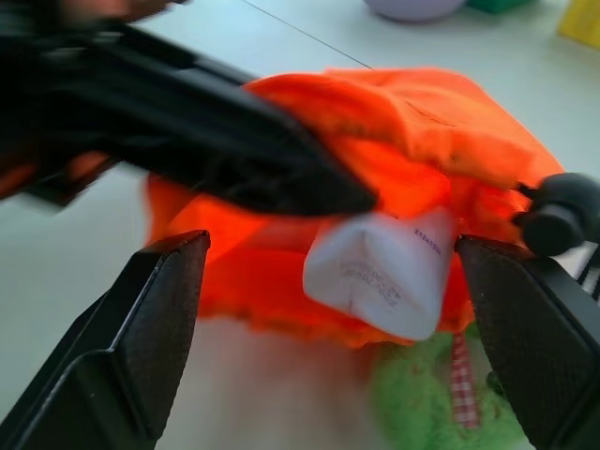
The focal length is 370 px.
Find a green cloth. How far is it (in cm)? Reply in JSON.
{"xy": [431, 398], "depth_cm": 13.8}
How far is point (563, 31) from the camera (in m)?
0.360
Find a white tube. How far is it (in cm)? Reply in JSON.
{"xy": [380, 272], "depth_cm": 9.8}
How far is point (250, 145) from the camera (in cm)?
8.4
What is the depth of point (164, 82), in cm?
8.1
